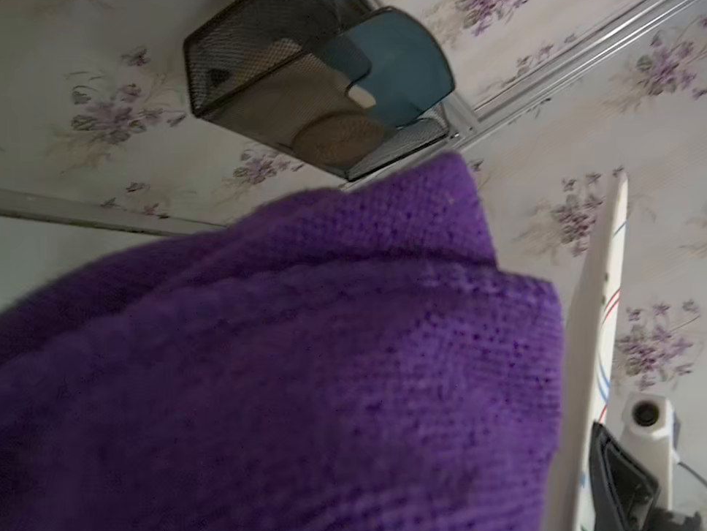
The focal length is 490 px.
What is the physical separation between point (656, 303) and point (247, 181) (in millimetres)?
631

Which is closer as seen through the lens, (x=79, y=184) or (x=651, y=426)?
(x=651, y=426)

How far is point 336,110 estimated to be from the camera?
498 mm

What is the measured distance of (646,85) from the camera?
2.287 feet

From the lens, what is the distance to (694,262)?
0.657 m

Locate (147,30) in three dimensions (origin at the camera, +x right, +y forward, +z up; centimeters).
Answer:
(-17.8, 47.2, 19.6)

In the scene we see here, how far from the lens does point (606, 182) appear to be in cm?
72.2

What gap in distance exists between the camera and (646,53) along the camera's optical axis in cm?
69.9

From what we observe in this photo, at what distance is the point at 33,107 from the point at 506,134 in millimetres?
630

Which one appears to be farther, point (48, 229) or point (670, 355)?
point (670, 355)

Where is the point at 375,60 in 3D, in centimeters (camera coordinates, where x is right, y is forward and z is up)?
(2.4, 46.3, 17.9)

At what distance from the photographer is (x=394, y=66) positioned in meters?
0.481

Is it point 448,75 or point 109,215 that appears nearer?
point 448,75

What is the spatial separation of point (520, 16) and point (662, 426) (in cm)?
50.2

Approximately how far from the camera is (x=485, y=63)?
692mm

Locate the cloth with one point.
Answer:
[223, 446]

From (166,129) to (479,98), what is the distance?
0.461 metres

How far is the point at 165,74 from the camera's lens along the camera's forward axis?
52.3 centimetres
